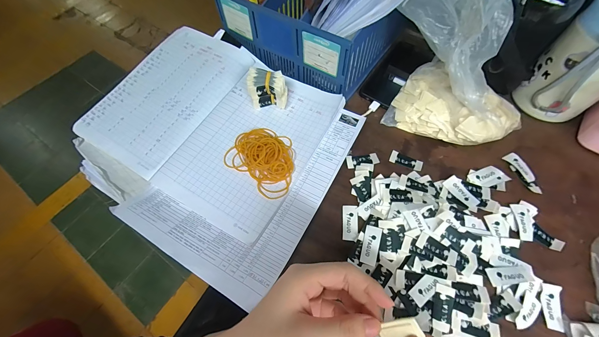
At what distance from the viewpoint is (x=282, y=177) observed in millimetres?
343

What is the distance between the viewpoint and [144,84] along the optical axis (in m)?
0.408

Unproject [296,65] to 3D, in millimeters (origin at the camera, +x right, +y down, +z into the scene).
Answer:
(-4, -164, 401)

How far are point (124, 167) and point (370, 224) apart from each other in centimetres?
34.3

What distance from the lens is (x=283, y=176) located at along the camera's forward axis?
1.127 feet

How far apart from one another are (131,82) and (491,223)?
0.564 m

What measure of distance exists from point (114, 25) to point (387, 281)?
2066 mm

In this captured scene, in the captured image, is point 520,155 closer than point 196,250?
No

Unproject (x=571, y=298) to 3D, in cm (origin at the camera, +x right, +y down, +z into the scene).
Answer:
(30.7, 14.7, 28.7)

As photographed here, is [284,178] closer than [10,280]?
Yes

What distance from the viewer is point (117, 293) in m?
0.942

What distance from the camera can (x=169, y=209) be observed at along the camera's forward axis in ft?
1.059

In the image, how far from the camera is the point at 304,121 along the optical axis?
0.378 m

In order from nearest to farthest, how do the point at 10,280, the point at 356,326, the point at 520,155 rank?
1. the point at 356,326
2. the point at 520,155
3. the point at 10,280

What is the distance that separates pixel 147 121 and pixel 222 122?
10.8cm

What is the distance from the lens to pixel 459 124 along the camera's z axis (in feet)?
1.171

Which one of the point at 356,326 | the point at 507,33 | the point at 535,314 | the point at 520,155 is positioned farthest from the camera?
the point at 520,155

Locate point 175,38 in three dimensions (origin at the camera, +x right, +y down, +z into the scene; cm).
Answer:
(-21.5, -22.4, 43.8)

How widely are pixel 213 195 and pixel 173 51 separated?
0.885 ft

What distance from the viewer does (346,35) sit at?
1.112 feet

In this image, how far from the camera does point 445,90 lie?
382 mm

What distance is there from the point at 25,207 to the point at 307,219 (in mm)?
1478

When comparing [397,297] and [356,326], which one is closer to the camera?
[356,326]
